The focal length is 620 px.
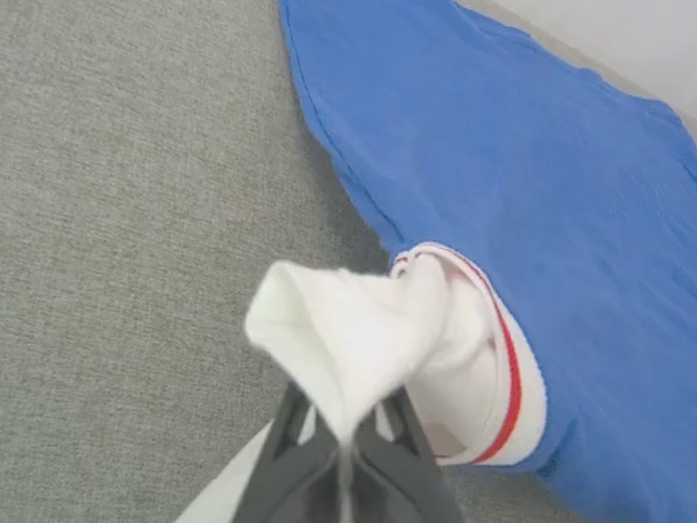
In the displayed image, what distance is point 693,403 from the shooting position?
289 mm

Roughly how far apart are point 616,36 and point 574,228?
0.437 meters

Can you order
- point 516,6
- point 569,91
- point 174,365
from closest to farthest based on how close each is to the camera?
point 174,365 → point 569,91 → point 516,6

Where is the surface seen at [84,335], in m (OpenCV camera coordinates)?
(-0.085, 0.024, 0.201)

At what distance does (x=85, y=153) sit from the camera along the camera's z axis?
0.745 ft

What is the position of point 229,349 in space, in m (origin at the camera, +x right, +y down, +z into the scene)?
(-0.042, 0.031, 0.220)

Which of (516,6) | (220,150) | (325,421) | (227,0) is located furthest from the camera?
(516,6)

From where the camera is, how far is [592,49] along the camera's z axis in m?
0.686

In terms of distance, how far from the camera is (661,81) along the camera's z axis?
0.720 m

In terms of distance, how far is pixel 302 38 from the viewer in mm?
310

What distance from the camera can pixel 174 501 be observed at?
19.6 cm

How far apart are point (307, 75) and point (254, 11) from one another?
0.151 feet

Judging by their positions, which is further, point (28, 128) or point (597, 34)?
point (597, 34)

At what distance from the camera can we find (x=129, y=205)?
8.87 inches

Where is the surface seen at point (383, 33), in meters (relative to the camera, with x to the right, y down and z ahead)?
(0.019, -0.128, 0.351)

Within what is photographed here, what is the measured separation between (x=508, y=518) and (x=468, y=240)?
11.8 centimetres

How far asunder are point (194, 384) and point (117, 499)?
0.138ft

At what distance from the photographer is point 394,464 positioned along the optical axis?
75mm

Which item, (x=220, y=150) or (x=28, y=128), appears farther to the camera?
(x=220, y=150)

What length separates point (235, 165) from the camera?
253 mm

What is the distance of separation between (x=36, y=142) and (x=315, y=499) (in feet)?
0.642

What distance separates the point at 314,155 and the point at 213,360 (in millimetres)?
105

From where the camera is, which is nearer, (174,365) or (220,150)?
(174,365)
